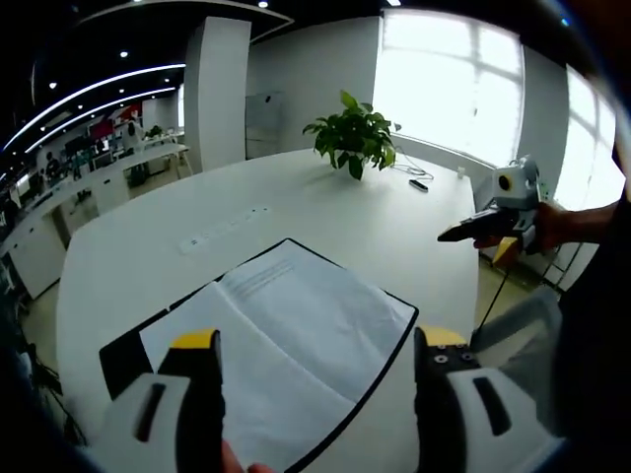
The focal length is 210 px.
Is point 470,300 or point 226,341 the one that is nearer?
point 226,341

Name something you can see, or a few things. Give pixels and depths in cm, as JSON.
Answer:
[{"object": "folder", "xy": [296, 334], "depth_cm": 26.9}]

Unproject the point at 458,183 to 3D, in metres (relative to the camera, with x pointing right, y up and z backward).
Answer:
(0.946, 0.355, -1.128)

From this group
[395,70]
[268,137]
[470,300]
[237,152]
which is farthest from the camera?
[268,137]

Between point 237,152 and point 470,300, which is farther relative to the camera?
point 237,152

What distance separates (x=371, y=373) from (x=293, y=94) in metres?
3.227

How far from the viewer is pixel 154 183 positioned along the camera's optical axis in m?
2.945

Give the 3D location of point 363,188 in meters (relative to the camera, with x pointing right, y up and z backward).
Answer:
(0.180, 0.191, -0.796)

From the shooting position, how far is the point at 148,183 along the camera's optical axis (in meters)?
2.966

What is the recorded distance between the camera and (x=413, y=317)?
0.306m

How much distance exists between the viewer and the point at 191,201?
0.625 m

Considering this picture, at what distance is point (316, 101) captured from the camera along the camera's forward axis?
7.782ft

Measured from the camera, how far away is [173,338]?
0.764ft

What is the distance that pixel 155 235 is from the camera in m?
0.448

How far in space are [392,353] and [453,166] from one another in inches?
88.70

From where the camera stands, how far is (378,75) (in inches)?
72.05

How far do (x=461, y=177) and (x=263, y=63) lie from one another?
3.380 m

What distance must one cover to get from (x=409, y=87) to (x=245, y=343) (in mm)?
2598
